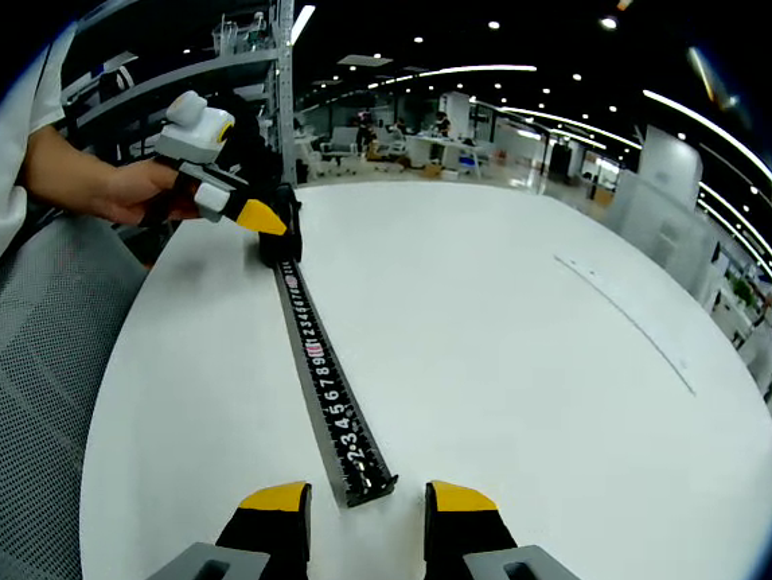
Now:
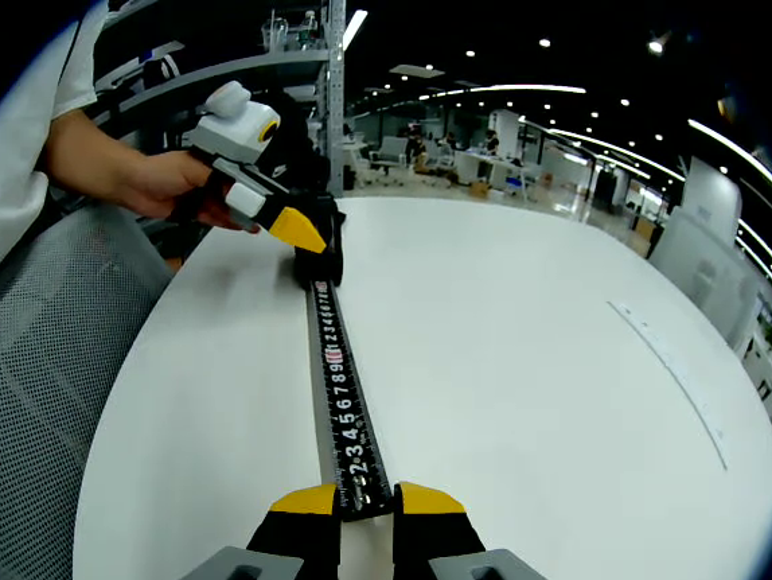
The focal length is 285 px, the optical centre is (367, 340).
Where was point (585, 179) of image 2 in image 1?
[539, 153]
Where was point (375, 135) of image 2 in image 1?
[326, 127]
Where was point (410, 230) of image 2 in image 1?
[363, 211]
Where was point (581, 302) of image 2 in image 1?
[527, 257]
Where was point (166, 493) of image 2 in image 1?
[167, 453]
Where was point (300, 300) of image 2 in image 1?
[270, 280]
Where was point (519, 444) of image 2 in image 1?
[475, 371]
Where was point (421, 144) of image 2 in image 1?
[372, 132]
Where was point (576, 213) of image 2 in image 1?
[532, 186]
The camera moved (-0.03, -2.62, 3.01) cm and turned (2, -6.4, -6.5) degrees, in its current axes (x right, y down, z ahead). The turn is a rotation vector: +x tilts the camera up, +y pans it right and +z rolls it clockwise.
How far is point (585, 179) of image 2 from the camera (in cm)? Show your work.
In image 1: (539, 153)
Lens distortion: too large to triangulate
Depth by eye ~ 349.1 cm
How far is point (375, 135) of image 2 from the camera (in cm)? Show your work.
In image 1: (326, 127)
Lens distortion: too large to triangulate
Depth by eye ~ 431.4 cm
